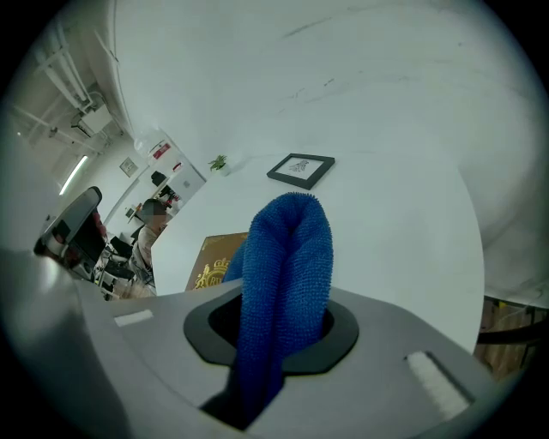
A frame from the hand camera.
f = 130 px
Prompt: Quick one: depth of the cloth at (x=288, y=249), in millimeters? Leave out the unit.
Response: 74

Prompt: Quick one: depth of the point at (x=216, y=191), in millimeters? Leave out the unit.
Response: 469

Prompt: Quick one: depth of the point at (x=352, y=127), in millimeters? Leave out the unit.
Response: 241

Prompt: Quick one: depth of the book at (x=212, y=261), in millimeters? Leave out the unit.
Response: 188

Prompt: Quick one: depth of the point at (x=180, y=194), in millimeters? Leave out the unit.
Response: 1060

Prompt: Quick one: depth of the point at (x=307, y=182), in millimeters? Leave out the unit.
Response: 264

